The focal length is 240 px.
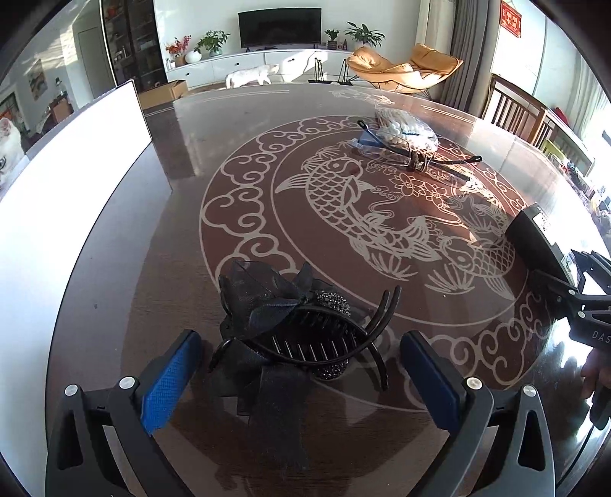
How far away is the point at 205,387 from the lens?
100 millimetres

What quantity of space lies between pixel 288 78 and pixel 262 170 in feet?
8.773

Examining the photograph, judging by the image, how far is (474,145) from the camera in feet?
0.845

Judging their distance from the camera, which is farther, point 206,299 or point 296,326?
point 206,299

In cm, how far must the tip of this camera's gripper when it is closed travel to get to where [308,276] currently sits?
2.9

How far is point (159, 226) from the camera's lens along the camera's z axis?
159 mm

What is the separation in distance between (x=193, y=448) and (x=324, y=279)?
11.9cm

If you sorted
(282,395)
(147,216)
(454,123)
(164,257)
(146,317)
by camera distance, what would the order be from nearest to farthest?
(282,395), (146,317), (164,257), (147,216), (454,123)

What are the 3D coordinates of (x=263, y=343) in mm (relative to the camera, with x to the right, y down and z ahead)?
(-15, 32, 92)

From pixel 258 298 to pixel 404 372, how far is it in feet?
0.272

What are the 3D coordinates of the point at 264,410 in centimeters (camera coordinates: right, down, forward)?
(-1.5, 6.3, 8.7)

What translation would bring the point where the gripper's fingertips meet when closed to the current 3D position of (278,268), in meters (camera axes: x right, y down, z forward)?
(-0.012, -0.033, 0.008)

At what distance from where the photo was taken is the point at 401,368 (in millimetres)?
105

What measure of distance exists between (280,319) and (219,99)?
1.395 feet

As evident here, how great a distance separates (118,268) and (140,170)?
5.53 inches

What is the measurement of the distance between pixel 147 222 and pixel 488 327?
26.4 centimetres

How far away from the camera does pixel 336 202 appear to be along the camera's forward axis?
16.8 cm

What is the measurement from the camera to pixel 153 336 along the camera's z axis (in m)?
0.114

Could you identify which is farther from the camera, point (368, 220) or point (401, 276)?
point (368, 220)

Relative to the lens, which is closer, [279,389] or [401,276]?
[279,389]

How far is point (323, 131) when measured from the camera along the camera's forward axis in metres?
0.236

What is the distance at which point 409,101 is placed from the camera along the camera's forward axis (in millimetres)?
342

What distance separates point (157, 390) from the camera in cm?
6.3

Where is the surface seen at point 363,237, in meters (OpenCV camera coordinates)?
(0.042, -0.018, 0.150)

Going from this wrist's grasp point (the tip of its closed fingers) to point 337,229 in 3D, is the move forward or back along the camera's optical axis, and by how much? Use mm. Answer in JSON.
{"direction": "forward", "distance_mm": 24}

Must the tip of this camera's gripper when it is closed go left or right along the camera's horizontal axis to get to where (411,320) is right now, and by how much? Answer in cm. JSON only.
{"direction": "right", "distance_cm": 6.3}

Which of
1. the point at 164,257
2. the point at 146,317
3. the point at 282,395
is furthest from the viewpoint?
the point at 164,257
